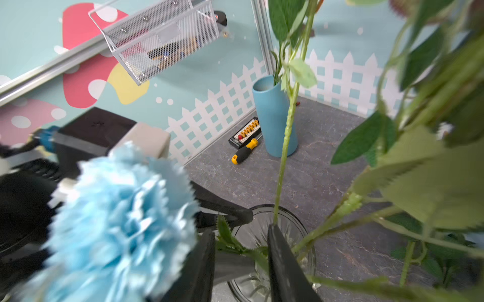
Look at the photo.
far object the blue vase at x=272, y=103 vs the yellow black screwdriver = The yellow black screwdriver
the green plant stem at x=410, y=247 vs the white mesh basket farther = The white mesh basket
